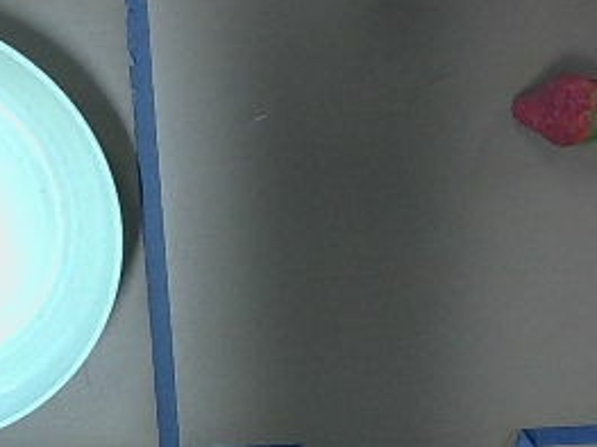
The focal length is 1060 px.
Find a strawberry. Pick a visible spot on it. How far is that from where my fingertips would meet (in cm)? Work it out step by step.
Where the fingertips would meet: at (292, 446), depth ≈ 15.9 cm
Strawberry: at (568, 107), depth ≈ 44.0 cm
Forward = object depth − fingertip depth = 44.0 − 15.9 = 28.1 cm
Right of the fingertips ≈ 13.4 cm
Down from the fingertips ≈ -7.2 cm
Distance = √(forward² + right² + down²) = √(28.1² + 13.4² + (-7.2)²) = 32.0 cm
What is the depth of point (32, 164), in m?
0.465
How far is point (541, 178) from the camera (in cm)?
47.4
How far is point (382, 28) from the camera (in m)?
0.457
